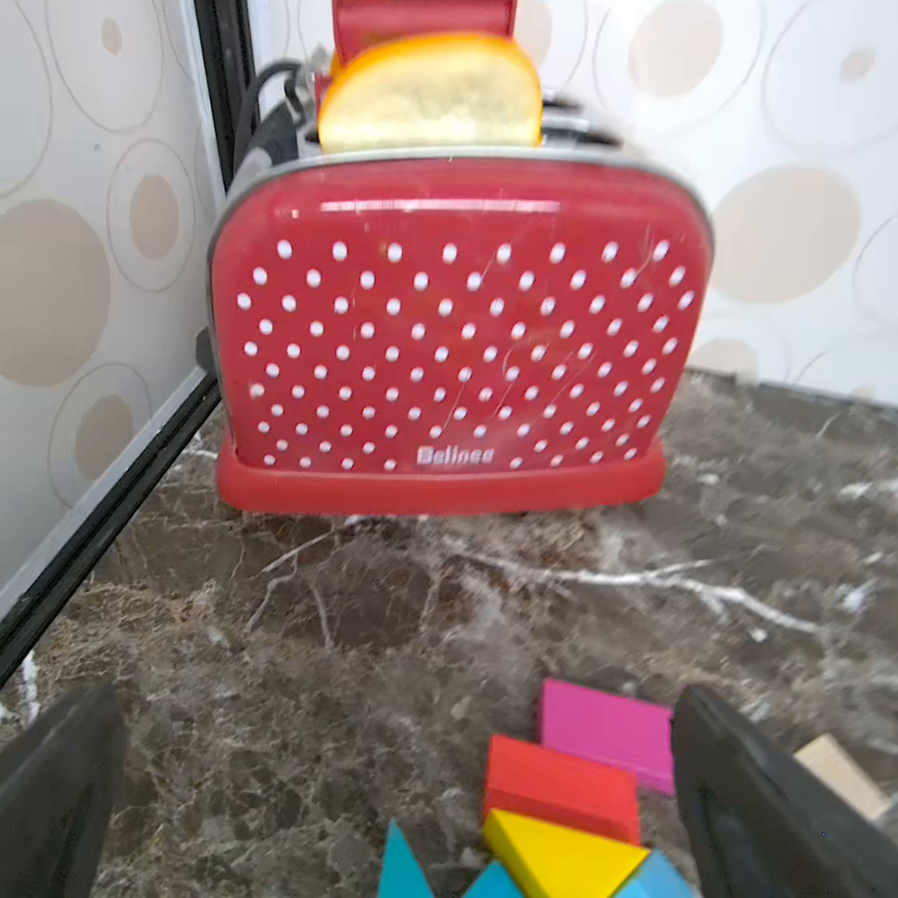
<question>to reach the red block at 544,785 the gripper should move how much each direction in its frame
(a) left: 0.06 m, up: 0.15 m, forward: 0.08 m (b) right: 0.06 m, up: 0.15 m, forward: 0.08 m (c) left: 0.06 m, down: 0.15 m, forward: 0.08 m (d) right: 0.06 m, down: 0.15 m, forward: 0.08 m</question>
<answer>(d) right: 0.06 m, down: 0.15 m, forward: 0.08 m</answer>
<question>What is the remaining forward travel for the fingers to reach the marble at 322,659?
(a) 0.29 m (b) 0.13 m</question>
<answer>(b) 0.13 m</answer>
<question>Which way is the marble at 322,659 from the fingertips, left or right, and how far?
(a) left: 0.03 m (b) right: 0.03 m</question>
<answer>(a) left: 0.03 m</answer>
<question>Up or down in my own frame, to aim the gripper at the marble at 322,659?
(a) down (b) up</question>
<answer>(a) down</answer>
